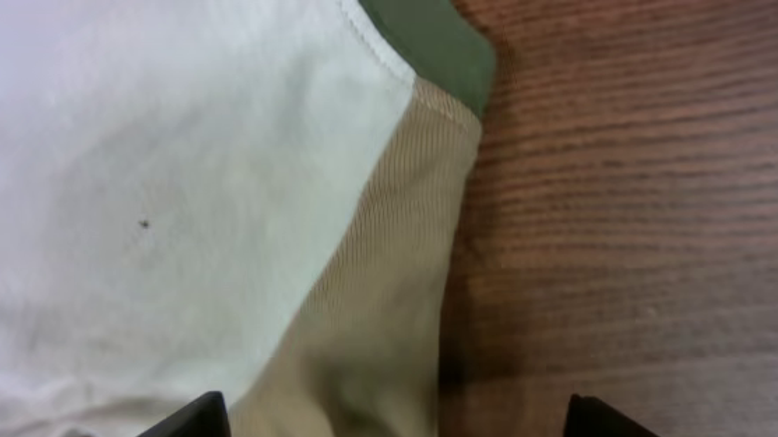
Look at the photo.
The end effector points straight at the tan cloth seen at [335, 416] after shifting 1.9 cm to the left and 1.9 cm down.
For the fingertips to be even with the tan cloth seen at [335, 416], the arm must advance 1.8 cm.
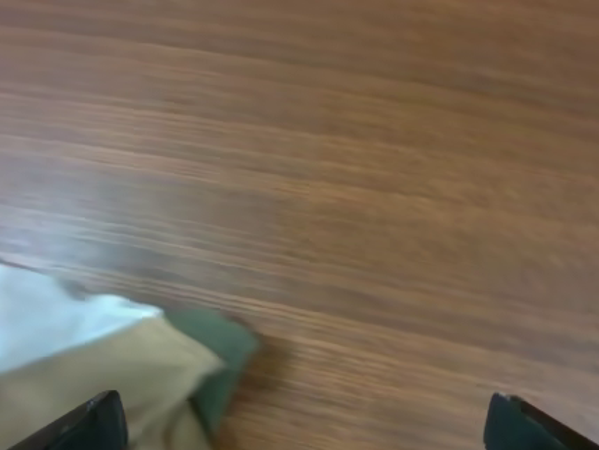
For the fingertips to be even with the tan cloth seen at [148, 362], the arm must advance 9.3 cm.
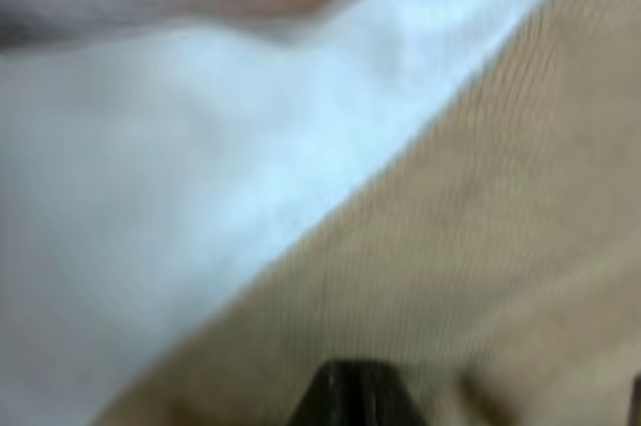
For the fingertips to be even with the tan cloth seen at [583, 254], the arm must advance 1.6 cm.
